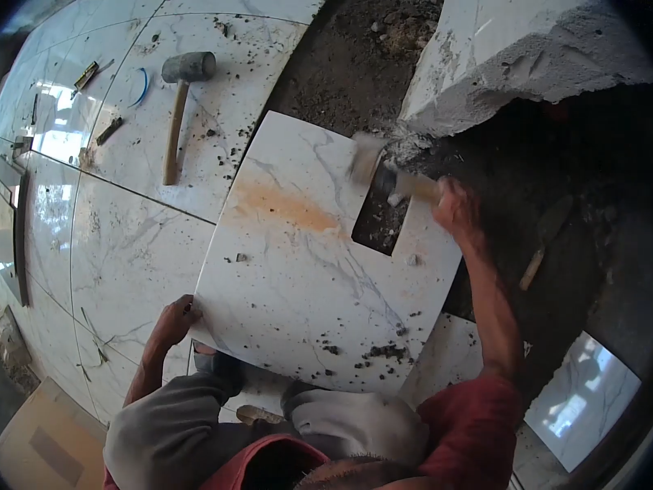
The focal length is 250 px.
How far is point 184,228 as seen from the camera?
1.572ft

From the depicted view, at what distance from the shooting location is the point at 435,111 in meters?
0.30

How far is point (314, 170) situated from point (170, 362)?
2.008 feet

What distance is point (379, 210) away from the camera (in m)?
0.51

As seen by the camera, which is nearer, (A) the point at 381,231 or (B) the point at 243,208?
(B) the point at 243,208

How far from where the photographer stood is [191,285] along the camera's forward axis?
50.3 cm

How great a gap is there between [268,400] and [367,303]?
1.287 ft

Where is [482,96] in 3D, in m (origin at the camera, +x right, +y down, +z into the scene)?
(0.188, -0.179, 0.218)

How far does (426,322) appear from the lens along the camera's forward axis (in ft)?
1.63

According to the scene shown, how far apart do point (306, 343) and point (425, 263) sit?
0.29 metres

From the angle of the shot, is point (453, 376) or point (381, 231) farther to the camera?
point (453, 376)

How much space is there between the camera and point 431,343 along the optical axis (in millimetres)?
554

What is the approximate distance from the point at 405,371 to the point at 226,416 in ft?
1.58

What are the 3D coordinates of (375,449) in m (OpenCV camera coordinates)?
(0.048, 0.188, 0.172)

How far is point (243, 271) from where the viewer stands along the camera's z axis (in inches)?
17.94

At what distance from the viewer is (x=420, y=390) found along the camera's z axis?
0.59 metres

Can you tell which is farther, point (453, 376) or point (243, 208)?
point (453, 376)

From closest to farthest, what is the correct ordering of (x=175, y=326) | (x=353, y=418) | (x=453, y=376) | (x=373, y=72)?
(x=353, y=418)
(x=175, y=326)
(x=373, y=72)
(x=453, y=376)

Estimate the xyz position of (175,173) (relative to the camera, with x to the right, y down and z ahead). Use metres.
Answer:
(-0.321, -0.158, 0.451)

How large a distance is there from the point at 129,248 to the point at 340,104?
1.962ft

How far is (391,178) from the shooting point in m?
0.49

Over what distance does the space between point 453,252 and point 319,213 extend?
0.977 ft

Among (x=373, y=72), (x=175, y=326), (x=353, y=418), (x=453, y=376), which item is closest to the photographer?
(x=353, y=418)
